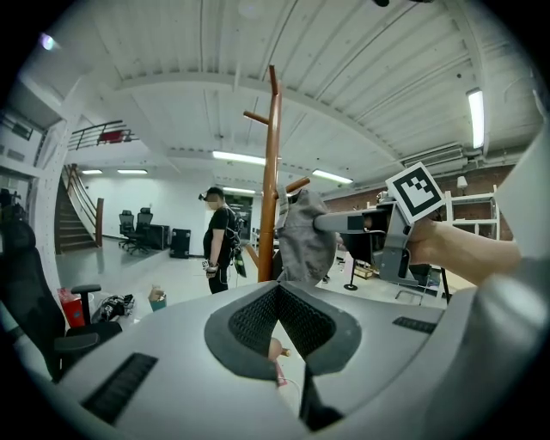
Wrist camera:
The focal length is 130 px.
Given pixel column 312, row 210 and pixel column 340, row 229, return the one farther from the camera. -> Pixel column 312, row 210.
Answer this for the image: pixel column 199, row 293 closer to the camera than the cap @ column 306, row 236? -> No.
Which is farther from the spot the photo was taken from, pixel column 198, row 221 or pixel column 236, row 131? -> Pixel column 198, row 221.
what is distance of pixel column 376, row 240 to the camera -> 18.0 cm.
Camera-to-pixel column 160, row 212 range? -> 324.3 cm.
